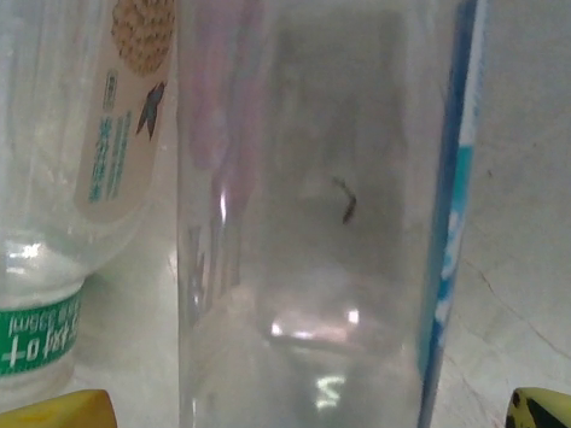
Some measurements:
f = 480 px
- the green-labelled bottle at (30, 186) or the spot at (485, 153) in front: The green-labelled bottle at (30, 186).
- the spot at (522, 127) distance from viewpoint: 0.118 m.
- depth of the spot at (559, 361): 0.128 m.
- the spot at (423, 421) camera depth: 0.139 m.
